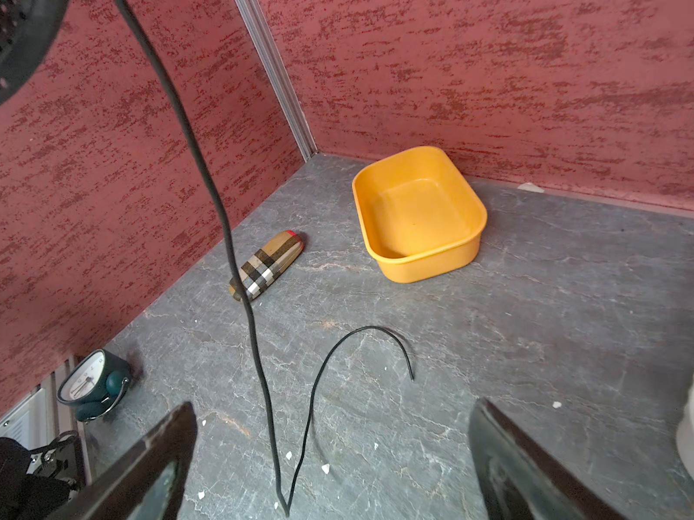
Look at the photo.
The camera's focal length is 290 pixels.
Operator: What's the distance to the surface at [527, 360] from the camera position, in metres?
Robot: approximately 0.332 m
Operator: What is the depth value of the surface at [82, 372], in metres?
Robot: approximately 0.463 m
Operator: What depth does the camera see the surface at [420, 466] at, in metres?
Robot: approximately 0.301 m
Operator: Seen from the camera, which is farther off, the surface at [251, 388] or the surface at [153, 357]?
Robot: the surface at [153, 357]
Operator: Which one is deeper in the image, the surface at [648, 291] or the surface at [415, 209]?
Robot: the surface at [415, 209]
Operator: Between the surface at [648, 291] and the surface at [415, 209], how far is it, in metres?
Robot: approximately 0.303 m
